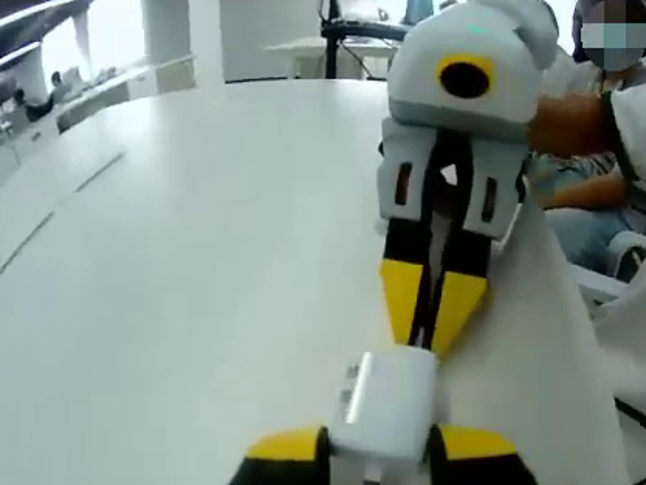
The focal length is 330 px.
i need the depth for point (203, 104)
Report lengths in m.
The estimated depth of point (203, 104) from the camera is 0.62 meters.
What depth does the camera see point (121, 275) at? Report lengths in m.
Point (121, 275) lies at roughly 0.23 meters from the camera.
Depth to point (567, 197), please. Report lengths in m.
The estimated depth of point (567, 197) from the camera is 0.66 meters.
what's the gap in depth from point (389, 460) to point (200, 58)
Report lengths in m.
The camera's distance to point (200, 58) is greater than its distance to point (389, 460) by 3.63 meters.
Estimate depth: point (357, 276). Report lengths in m.
The camera is separated from point (357, 276) by 0.21 meters.
